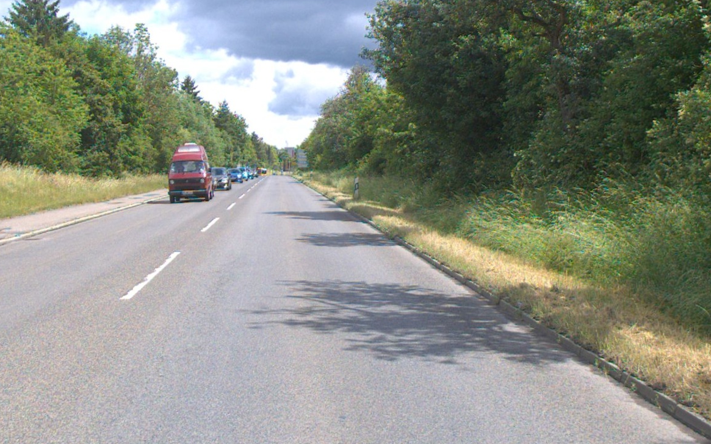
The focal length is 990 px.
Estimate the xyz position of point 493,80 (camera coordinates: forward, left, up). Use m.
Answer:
(28.77, -4.02, 3.92)

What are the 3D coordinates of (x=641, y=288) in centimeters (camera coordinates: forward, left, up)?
(1249, -354, -78)

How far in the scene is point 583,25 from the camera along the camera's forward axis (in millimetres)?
24813

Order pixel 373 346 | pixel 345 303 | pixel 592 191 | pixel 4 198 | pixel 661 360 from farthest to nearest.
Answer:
pixel 4 198, pixel 592 191, pixel 345 303, pixel 373 346, pixel 661 360

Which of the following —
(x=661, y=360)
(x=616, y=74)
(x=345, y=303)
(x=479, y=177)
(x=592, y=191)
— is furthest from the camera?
(x=479, y=177)

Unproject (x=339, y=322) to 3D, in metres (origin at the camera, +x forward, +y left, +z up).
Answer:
(9.73, 0.16, -0.94)

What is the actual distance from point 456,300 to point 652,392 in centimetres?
471

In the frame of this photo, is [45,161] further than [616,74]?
Yes

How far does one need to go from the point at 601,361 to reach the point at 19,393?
4.43 meters

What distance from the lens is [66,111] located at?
2191 inches

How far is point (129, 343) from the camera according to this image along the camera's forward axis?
8.42 meters

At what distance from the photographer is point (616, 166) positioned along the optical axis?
20.6m

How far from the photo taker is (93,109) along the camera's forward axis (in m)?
62.0

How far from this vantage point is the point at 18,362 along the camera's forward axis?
7.53 metres

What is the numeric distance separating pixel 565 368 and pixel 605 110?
1391cm

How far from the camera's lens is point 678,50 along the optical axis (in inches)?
738

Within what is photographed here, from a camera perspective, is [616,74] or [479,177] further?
[479,177]

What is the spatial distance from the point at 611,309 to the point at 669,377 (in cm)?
265

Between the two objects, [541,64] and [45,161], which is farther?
[45,161]

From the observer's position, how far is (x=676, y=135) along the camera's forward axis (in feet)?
61.0

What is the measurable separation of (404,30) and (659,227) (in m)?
21.0

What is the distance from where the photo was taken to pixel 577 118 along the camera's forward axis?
22.3 m

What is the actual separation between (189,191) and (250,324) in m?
35.3
